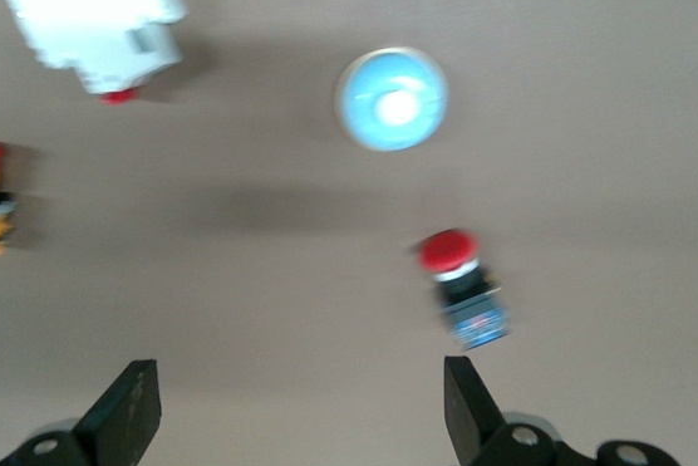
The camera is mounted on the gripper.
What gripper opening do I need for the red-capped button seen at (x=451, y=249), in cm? 4.0 centimetres
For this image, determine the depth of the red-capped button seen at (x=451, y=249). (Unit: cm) 32.1 centimetres
